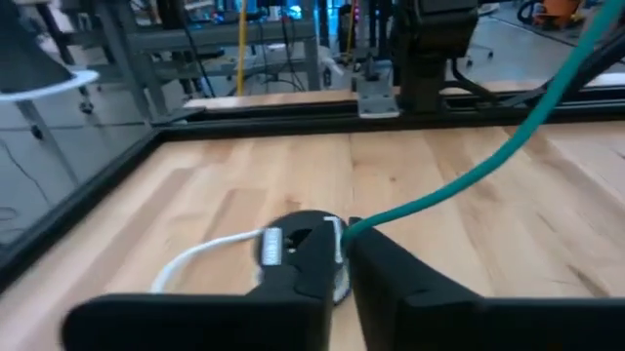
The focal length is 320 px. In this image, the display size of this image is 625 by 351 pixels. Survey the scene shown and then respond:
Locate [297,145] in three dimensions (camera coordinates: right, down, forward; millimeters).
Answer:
(-23, -42, 405)

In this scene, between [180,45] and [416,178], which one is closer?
[416,178]

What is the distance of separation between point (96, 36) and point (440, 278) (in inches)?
138.79

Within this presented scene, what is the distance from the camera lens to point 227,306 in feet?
0.113

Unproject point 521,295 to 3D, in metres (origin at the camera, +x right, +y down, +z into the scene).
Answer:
(0.132, 0.075, 0.200)

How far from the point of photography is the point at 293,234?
8.69 inches

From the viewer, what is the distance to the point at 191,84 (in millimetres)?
2838

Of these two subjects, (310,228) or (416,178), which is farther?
(416,178)

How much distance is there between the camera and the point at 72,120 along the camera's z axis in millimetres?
2939

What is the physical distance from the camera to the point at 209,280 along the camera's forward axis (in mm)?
234

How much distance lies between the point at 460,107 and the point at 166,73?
2398mm

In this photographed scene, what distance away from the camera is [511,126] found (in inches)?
15.62

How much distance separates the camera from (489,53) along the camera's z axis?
3283mm

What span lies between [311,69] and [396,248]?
2.021 meters

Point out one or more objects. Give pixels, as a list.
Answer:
- teal wire [469, 175]
- white cord [201, 248]

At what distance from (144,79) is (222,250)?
2399 millimetres

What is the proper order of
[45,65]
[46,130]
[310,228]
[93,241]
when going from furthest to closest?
[46,130], [45,65], [93,241], [310,228]

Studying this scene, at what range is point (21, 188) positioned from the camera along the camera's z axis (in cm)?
193.5
